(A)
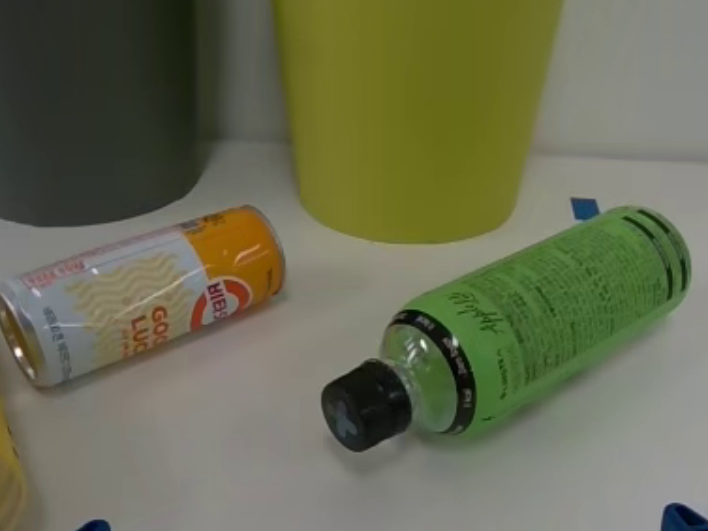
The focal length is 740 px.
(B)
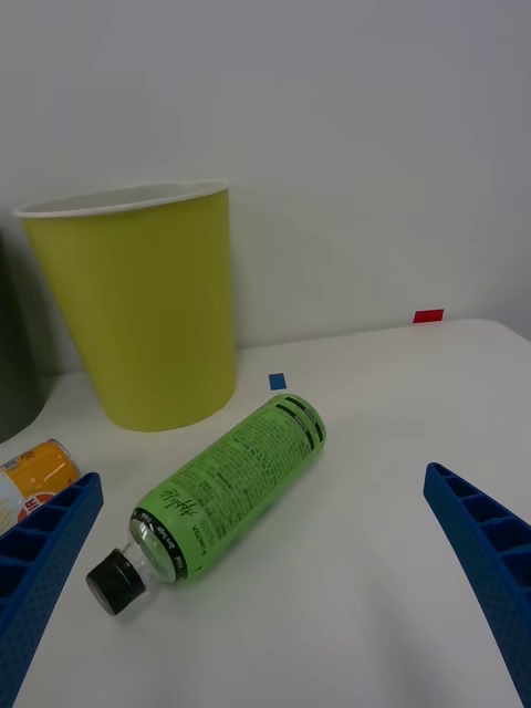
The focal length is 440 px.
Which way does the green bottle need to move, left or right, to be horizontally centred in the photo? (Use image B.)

right

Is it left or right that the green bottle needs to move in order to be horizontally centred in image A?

left

